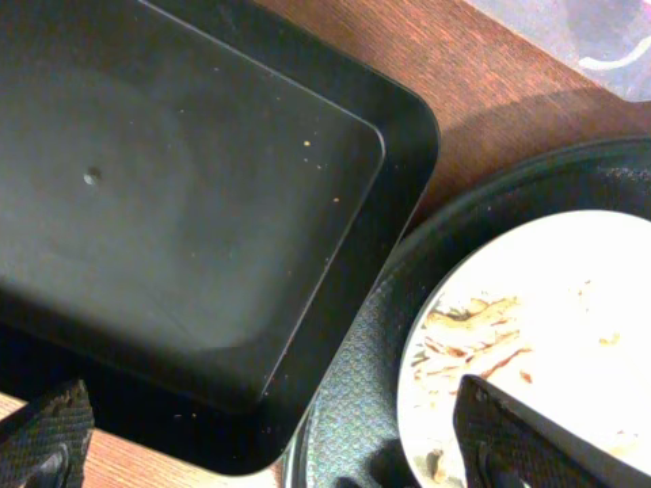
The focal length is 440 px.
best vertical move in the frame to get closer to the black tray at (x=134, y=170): up
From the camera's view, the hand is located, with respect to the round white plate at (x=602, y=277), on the left.
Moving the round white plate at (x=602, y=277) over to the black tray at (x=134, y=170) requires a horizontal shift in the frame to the left.
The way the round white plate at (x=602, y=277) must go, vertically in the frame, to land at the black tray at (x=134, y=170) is up.
